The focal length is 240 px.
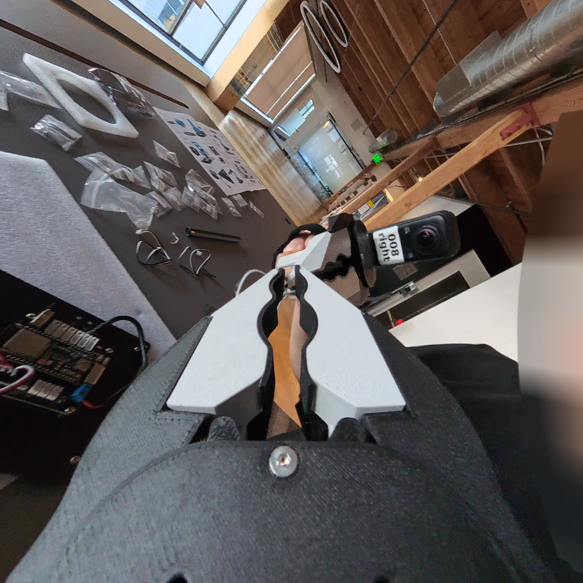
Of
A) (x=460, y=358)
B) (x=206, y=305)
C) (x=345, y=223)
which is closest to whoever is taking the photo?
(x=345, y=223)

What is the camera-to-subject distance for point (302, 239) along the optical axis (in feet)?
0.738

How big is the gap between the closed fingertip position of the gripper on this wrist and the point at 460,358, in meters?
0.317

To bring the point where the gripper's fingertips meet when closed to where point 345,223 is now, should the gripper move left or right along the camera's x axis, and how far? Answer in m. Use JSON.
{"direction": "right", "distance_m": 0.051}

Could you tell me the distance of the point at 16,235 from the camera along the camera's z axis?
24.3 cm

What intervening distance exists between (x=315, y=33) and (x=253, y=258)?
4910mm

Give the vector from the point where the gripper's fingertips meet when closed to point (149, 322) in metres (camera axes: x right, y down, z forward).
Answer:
(-0.174, 0.053, 0.149)

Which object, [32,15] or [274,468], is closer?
[274,468]

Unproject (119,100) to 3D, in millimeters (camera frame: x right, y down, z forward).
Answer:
(-360, -399, 512)

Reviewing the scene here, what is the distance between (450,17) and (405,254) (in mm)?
4368

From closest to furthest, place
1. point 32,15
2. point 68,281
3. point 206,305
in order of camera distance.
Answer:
point 68,281 < point 206,305 < point 32,15

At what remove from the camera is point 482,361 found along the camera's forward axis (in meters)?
0.323

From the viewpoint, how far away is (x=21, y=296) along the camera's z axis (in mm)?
214

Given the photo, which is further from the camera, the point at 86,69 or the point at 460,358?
the point at 86,69

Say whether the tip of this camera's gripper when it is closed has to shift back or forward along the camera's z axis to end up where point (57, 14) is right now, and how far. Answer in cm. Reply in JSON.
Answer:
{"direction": "forward", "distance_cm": 37.9}

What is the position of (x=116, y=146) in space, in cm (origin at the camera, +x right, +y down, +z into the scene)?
(-31.8, -26.4, 44.5)

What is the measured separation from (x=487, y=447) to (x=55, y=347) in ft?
1.294

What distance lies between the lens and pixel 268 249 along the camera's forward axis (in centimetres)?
72.6

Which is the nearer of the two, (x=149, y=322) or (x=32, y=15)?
(x=149, y=322)

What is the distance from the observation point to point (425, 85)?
3984mm

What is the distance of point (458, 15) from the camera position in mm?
2787

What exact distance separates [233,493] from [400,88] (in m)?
6.730

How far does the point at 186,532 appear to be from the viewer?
41 mm

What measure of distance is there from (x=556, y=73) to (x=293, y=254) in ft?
10.920

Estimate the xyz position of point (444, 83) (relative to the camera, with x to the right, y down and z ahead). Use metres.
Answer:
(1.723, -2.350, 2.762)

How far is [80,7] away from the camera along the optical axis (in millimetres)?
2925

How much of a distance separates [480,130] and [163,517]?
418.9cm
